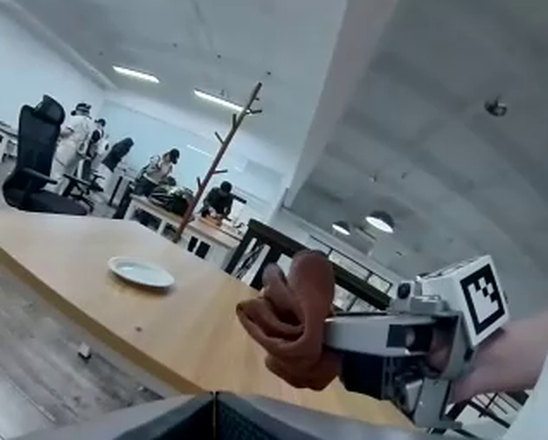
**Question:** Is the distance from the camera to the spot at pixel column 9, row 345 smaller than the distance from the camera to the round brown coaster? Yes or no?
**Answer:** No round brown coaster in view, so I can't say.

